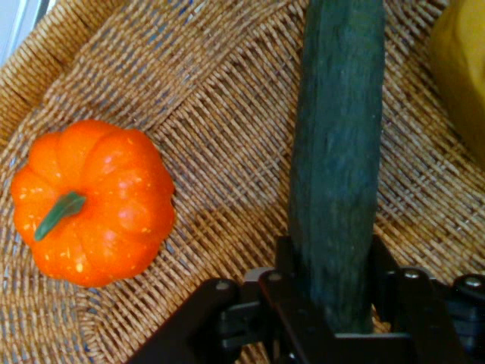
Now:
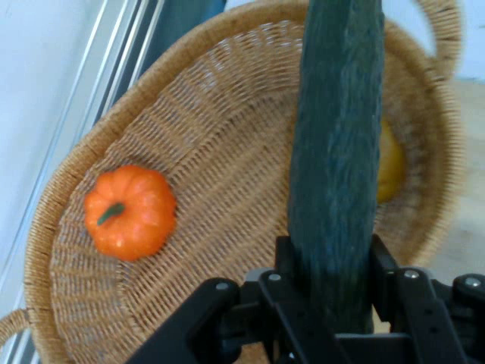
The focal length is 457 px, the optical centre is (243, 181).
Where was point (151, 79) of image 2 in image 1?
out of view
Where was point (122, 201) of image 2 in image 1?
[80, 189]
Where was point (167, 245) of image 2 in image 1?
[161, 253]
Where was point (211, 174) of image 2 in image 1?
[230, 135]
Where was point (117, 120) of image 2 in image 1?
[61, 37]
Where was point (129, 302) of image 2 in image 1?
[103, 345]
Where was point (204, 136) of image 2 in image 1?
[215, 67]
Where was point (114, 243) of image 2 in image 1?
[69, 265]
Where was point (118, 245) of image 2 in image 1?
[78, 268]
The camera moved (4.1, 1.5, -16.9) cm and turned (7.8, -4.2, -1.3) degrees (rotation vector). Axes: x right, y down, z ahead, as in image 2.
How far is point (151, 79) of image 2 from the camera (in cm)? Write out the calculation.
In image 1: out of view, so can't triangulate
Depth by eye ≈ 38.6 cm
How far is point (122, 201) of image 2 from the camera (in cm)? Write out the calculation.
In image 1: (80, 189)
Lens distortion: small
With the camera's turn undone = (80, 189) rotated by (-7.8, 4.2, 1.3) degrees = (114, 248)
Shift in y = 248 - 201 = 47 px
Pixels from centre = 248 - 181 = 67 px
Depth = (focal length * move down - pixels from centre * move ahead) / shift = (457 * 1.5 - 67 * (-16.9)) / 47 = (685.5 - (-1132.3)) / 47 = 1817.8 / 47 = 38.7 cm
